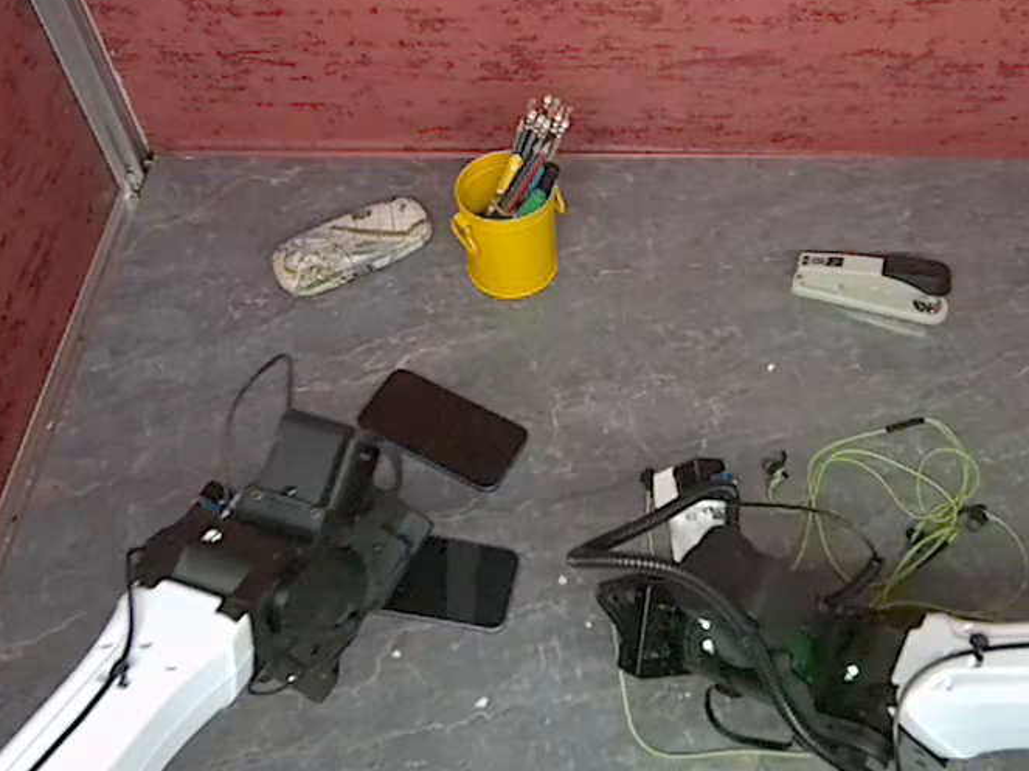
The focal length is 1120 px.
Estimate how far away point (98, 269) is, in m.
1.20
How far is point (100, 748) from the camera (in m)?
0.48
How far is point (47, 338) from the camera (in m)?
1.12
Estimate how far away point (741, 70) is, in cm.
117.8
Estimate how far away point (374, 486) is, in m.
0.69
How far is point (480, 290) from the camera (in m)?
1.12
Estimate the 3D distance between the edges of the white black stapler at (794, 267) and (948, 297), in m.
0.15
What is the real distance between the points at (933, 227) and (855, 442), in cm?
28.5
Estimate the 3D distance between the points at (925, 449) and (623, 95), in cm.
48.1
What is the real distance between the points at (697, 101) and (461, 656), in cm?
61.7
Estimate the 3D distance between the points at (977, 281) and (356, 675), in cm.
69.9
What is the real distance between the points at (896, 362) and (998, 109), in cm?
32.9
